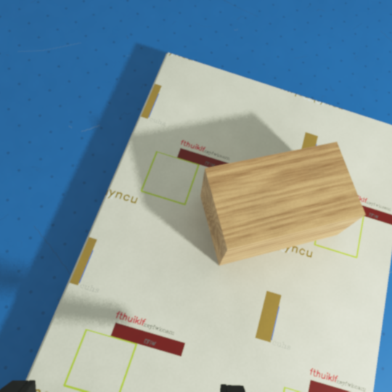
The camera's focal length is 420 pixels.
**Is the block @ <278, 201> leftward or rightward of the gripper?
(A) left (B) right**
B

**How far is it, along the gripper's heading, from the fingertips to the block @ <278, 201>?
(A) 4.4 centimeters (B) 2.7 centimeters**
A

